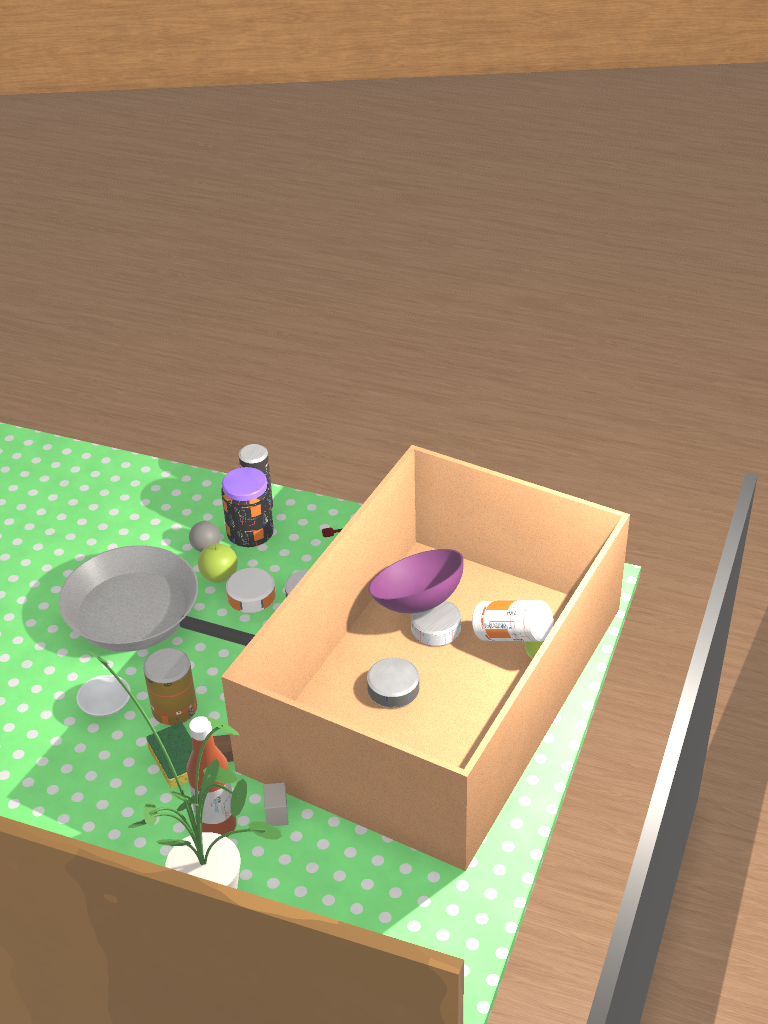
What depth would a depth sensor at the camera report for the bowl located at (418,579)? No need to be exact. Write numbers in words.
two hundred fifty-six centimetres
How far from the camera would you say the can located at (393,682) is? No need to be exact. Write numbers in words.
two hundred thirty-nine centimetres
Find the distance between the surface at (194,534) and the camera. No need to be exact. Write numbers in words.
two hundred sixty-six centimetres
Relative to the camera, is the surface at (411,464) farther off than the surface at (105,304)?
no
